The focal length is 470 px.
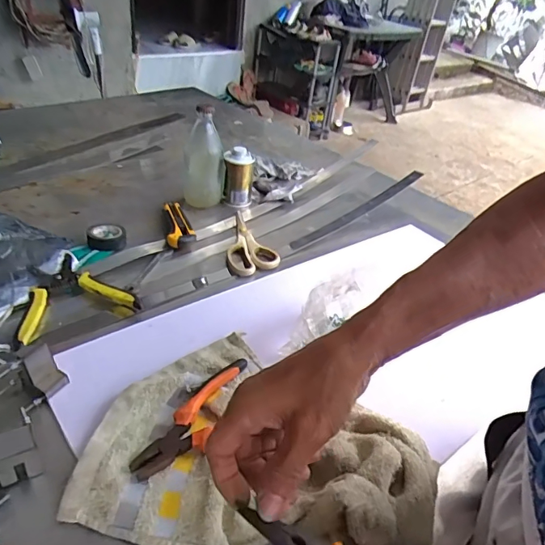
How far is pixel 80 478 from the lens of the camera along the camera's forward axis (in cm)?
39.6

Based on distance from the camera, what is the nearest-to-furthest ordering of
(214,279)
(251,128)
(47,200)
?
1. (214,279)
2. (47,200)
3. (251,128)

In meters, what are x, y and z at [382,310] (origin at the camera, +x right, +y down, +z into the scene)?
(0.076, 0.026, 0.321)

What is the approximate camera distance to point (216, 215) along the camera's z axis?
82.6 centimetres

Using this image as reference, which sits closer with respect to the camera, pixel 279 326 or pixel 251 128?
pixel 279 326

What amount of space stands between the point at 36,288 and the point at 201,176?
34.4 centimetres

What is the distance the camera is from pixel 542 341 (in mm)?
769

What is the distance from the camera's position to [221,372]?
1.618ft

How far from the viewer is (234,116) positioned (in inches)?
48.39

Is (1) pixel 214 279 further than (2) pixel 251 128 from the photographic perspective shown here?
No

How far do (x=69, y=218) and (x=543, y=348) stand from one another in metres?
0.812

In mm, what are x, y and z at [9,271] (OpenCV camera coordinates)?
(-344, -2, 614)

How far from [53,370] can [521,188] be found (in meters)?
0.469

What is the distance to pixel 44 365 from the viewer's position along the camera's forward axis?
18.56 inches

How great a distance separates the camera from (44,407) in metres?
0.461

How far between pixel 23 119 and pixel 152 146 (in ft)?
1.005

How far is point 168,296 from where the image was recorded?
2.032ft

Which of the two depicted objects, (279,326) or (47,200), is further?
(47,200)

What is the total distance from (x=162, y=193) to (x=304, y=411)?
2.154 feet

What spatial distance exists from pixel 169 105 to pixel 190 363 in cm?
96.6

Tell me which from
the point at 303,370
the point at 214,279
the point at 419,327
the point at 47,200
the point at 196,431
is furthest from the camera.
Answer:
the point at 47,200

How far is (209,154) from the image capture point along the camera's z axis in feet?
2.633

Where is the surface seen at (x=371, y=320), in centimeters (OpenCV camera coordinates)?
(6.8, 3.3, 31.9)
